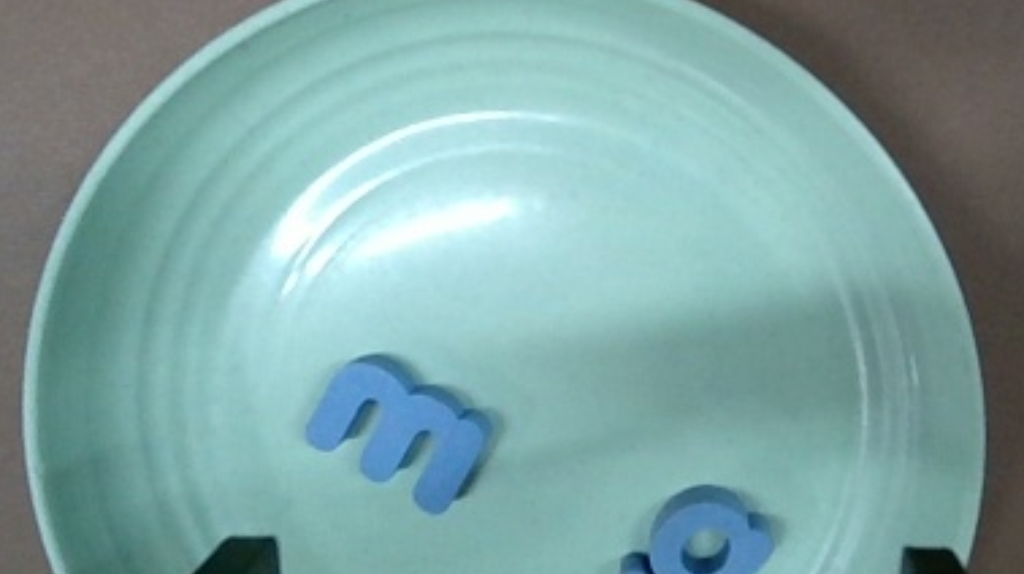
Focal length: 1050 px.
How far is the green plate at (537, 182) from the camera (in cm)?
21.7
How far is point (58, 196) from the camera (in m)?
0.241
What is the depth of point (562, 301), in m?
0.234
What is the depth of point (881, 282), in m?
0.219
